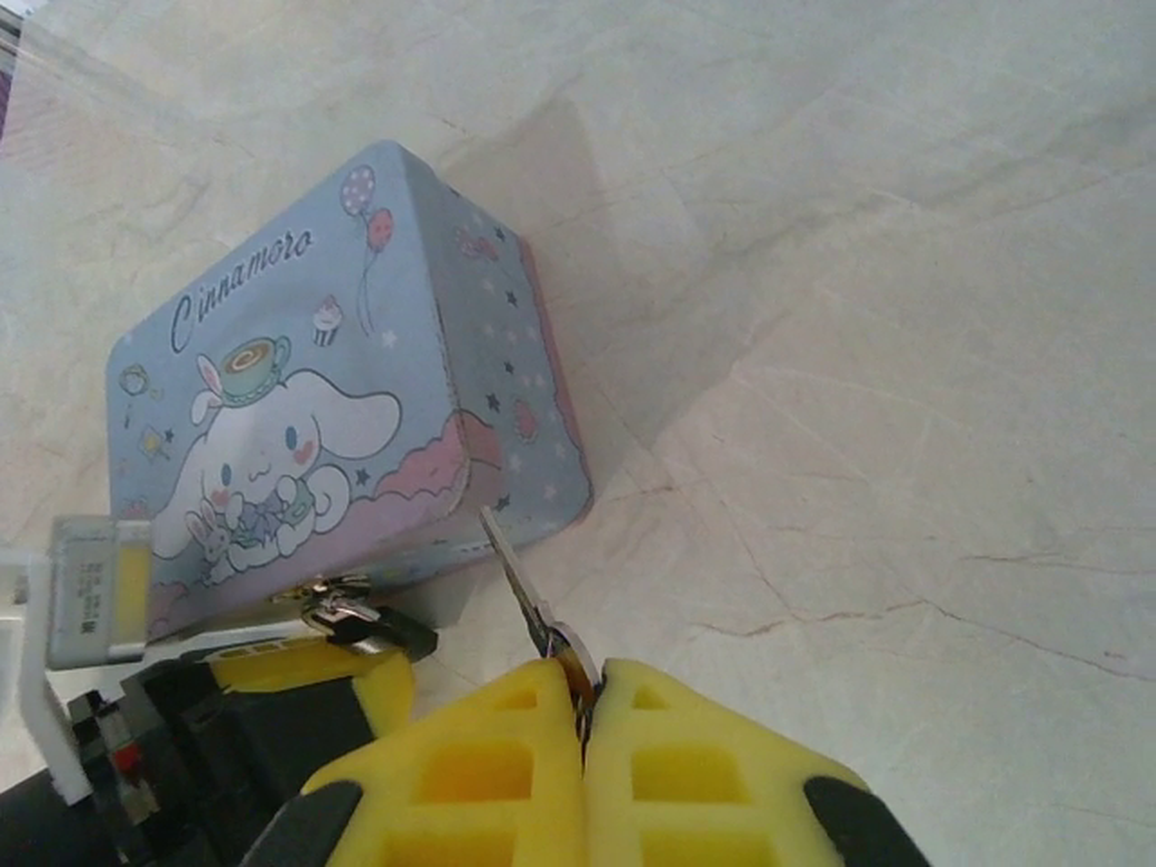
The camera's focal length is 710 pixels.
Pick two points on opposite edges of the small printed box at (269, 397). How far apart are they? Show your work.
Physical size ≈ 18.2 cm
Edge pixels: (109, 440), (547, 323)
Size in pixels = sqrt((547 - 109)^2 + (440 - 323)^2) = 453 px
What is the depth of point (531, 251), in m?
0.285
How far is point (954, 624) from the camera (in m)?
0.189
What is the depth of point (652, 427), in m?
0.245
